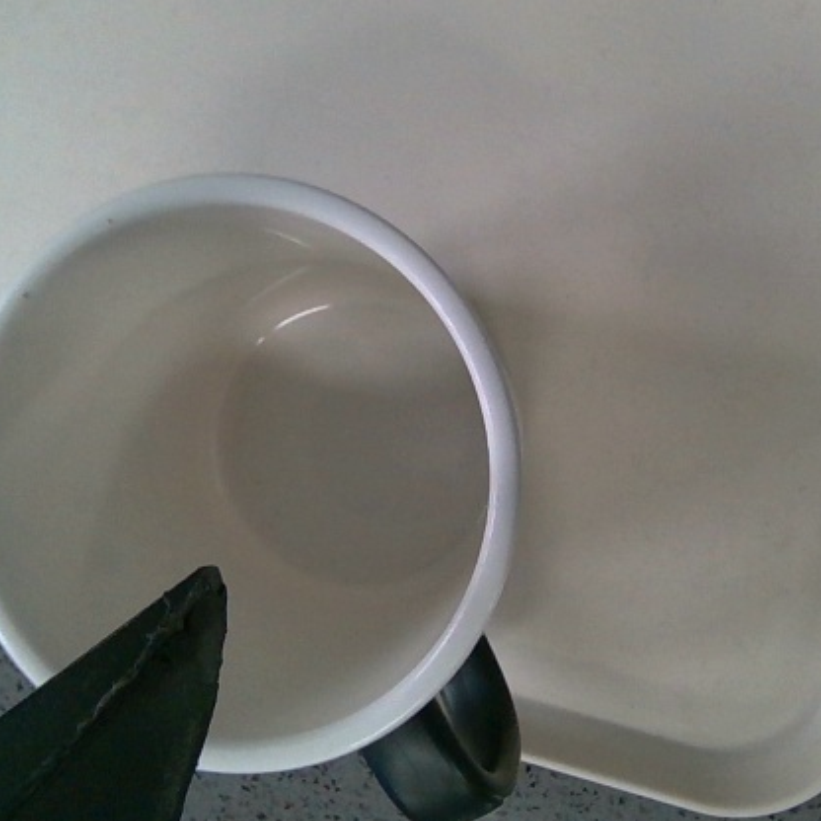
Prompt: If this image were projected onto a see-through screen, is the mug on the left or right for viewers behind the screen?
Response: Right

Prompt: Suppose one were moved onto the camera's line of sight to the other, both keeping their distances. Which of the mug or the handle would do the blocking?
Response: The handle

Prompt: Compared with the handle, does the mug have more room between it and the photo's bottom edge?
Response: Yes

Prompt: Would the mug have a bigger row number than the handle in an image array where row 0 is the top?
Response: No

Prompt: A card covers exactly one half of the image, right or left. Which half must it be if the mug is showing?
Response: Right

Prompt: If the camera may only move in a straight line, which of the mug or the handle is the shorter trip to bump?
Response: The handle

